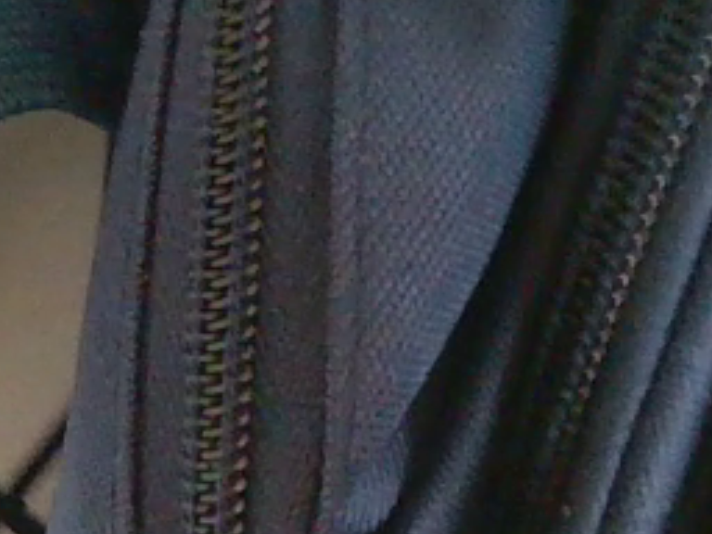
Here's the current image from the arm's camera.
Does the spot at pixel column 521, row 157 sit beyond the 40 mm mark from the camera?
yes
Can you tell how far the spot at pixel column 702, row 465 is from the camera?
120 mm
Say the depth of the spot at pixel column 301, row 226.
92 mm
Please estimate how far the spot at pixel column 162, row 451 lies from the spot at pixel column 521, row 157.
44 mm
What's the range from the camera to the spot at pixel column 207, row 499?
89 mm
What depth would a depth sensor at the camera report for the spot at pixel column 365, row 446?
97 mm
